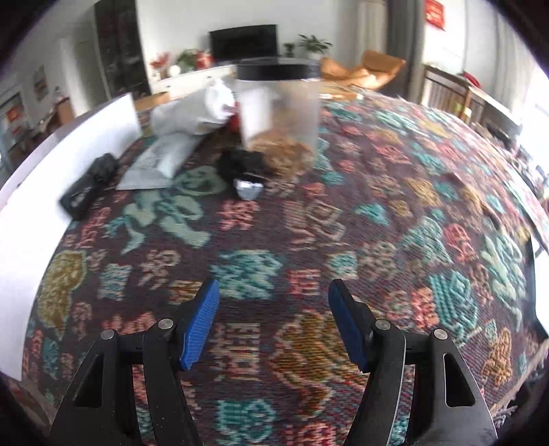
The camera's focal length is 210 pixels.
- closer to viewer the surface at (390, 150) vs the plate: no plate in this image
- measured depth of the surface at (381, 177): 0.22 metres
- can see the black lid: true
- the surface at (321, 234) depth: 0.17 metres
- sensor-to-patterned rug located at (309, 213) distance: 0.18 metres
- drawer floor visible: false
